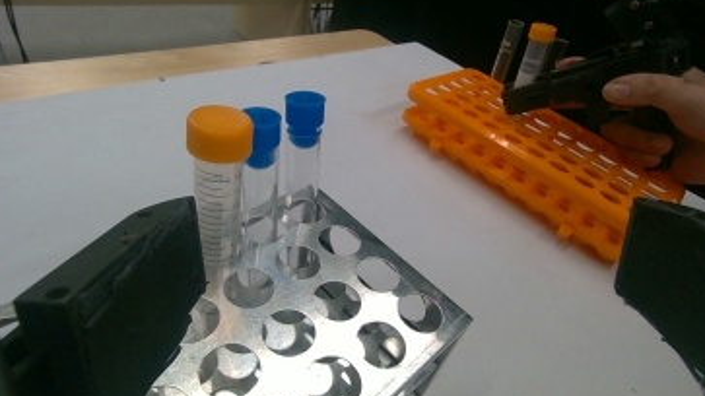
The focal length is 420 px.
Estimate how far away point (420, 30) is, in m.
1.380
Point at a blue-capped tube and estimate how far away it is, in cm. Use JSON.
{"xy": [261, 181], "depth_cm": 16.6}
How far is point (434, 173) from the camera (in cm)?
38.4
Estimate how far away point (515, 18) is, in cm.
112.9
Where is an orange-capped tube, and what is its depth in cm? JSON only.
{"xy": [220, 125], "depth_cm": 13.4}
